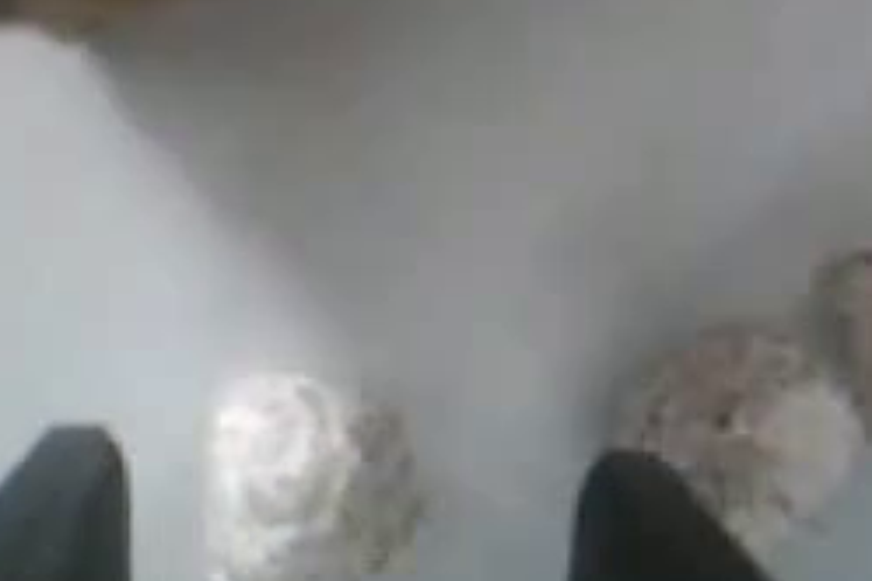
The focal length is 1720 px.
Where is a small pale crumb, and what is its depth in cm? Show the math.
Location: (754, 425)
Endpoints: (665, 361), (834, 491)
Size in pixels = sqrt((834 - 665)**2 + (491 - 361)**2) = 213 px
True size ~ 1.6 cm
Distance = focal length * true size / size in pixels = 1720 * 1.6 / 213 = 12.9 cm
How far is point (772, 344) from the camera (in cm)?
14.1
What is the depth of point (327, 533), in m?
0.13
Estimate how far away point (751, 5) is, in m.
0.15
